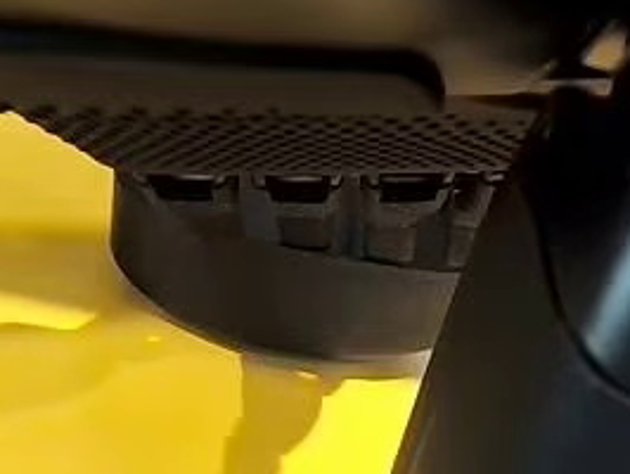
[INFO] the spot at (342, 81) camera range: 0.065 m
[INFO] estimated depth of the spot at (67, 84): 0.073 m
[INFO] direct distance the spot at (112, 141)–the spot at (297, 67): 0.032 m
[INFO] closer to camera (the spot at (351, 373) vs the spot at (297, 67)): the spot at (297, 67)
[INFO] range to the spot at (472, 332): 0.063 m
